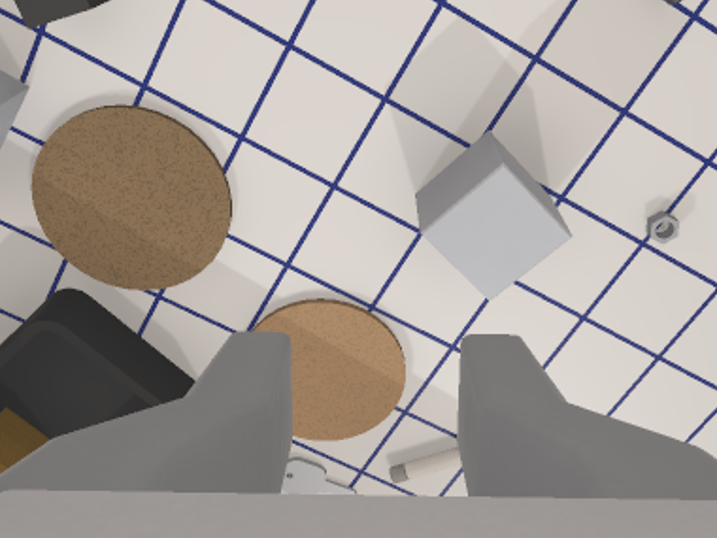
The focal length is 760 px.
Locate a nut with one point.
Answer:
(666, 233)

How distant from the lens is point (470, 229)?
1.040ft

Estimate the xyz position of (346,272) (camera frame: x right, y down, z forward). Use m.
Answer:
(-0.006, 0.002, 0.379)

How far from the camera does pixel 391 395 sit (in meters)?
0.408

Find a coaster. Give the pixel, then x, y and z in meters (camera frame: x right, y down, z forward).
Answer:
(131, 197), at (-0.106, -0.034, 0.358)

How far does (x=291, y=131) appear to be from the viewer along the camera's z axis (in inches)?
13.61

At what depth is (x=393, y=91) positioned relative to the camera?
1.103 ft

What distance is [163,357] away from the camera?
402 millimetres

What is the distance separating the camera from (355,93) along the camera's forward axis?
0.337 m

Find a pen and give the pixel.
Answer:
(425, 465)

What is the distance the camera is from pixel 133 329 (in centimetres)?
39.7

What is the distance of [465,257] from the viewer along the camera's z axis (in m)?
0.323

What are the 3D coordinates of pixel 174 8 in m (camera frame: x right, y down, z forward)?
(-0.078, -0.111, 0.321)
